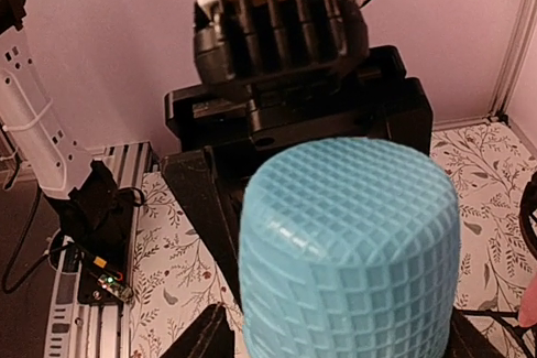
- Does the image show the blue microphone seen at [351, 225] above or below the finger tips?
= Above
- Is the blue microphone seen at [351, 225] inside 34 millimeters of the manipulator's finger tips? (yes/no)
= No
